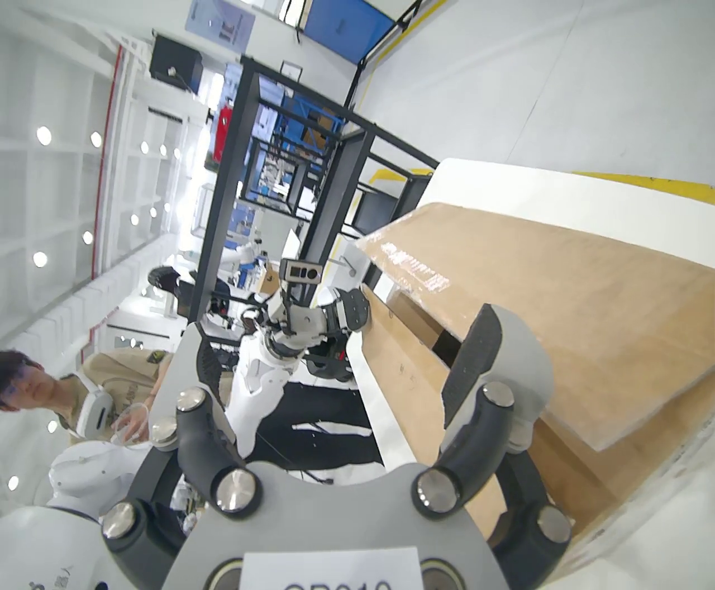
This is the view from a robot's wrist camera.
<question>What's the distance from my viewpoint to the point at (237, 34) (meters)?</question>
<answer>3.122</answer>
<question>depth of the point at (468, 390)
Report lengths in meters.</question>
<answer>0.083</answer>
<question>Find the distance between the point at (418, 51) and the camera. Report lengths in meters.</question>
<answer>2.328</answer>
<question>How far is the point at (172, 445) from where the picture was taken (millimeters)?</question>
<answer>76</answer>
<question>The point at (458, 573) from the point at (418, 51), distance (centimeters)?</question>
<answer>329.4</answer>
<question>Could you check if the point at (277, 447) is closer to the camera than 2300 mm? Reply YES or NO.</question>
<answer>YES</answer>
